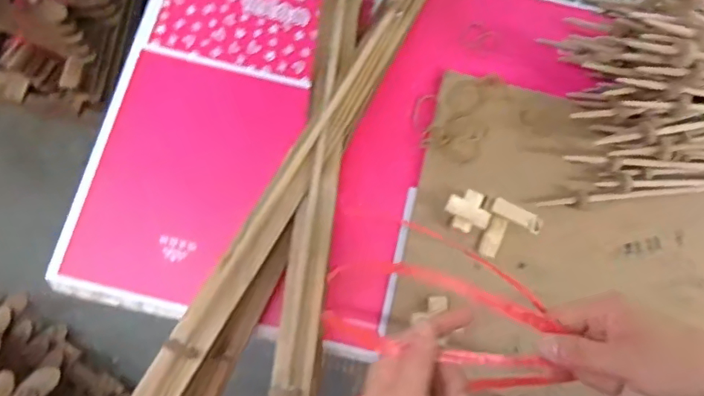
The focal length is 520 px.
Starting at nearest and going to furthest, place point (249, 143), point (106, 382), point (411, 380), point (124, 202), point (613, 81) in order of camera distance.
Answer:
point (411, 380), point (613, 81), point (124, 202), point (249, 143), point (106, 382)

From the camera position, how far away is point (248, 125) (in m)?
1.019

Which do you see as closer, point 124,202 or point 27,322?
point 124,202

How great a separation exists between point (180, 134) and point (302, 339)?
1.649 ft

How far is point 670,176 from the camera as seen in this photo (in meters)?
0.812

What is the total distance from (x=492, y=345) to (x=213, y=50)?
25.71 inches

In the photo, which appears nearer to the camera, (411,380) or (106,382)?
(411,380)

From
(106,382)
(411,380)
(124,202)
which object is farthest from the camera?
(106,382)

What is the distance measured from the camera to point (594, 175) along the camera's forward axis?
83.8 centimetres

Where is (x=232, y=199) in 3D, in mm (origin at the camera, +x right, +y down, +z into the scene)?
(-239, 2, 1030)

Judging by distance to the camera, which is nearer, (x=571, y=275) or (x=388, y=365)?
(x=388, y=365)

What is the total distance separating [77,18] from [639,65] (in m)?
1.087

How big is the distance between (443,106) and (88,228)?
23.76 inches

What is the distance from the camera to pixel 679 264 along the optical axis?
0.799 meters

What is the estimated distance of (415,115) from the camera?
863 mm

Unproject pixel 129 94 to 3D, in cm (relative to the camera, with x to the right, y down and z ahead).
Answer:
(-37.5, -17.3, 87.1)

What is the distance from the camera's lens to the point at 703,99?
0.720 metres

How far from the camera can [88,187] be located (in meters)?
0.831

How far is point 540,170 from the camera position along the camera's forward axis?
2.721 feet

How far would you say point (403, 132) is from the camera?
0.862m

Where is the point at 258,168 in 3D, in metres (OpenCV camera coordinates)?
(-0.189, -0.059, 1.045)

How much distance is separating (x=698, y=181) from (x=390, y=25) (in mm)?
547

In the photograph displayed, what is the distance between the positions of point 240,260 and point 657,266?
63.2 centimetres
